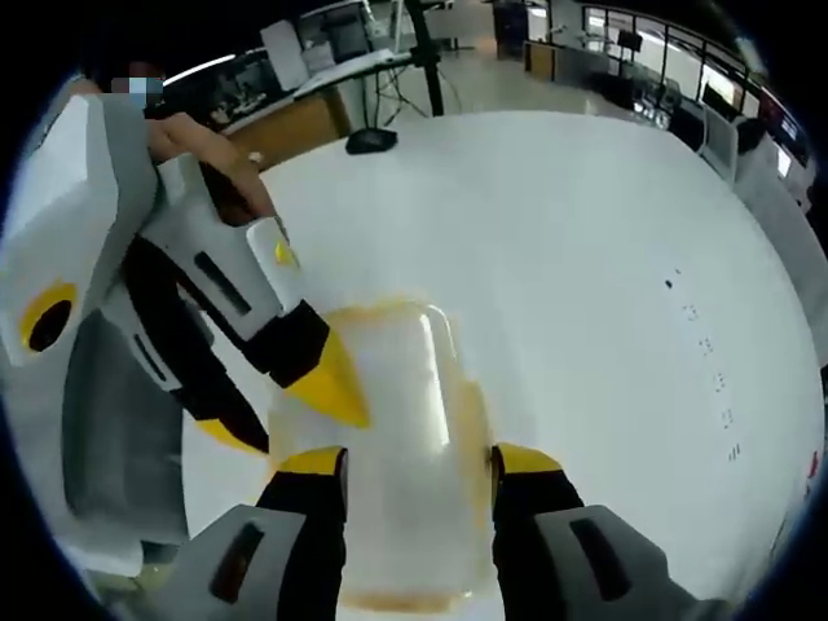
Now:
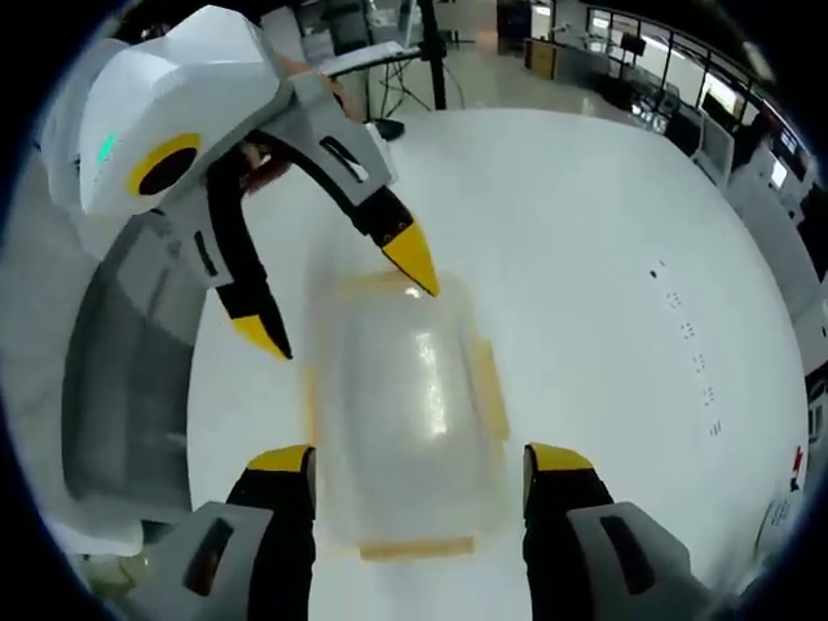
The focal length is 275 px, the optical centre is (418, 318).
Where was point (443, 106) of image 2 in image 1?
[440, 112]
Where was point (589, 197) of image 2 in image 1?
[594, 201]
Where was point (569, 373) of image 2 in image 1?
[575, 403]
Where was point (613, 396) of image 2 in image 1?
[623, 425]
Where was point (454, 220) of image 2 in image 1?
[448, 235]
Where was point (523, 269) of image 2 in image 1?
[524, 287]
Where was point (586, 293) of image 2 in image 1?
[594, 310]
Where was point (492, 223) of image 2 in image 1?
[489, 236]
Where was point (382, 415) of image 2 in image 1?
[370, 452]
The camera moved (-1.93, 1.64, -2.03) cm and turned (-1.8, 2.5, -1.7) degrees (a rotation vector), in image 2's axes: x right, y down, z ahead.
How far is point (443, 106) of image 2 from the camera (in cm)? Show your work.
Same point in image 1: (440, 112)
Lens distortion: too large to triangulate
Depth ≈ 65.1 cm
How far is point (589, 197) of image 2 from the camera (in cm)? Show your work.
Same point in image 1: (594, 201)
Lens distortion: too large to triangulate
Depth ≈ 31.0 cm
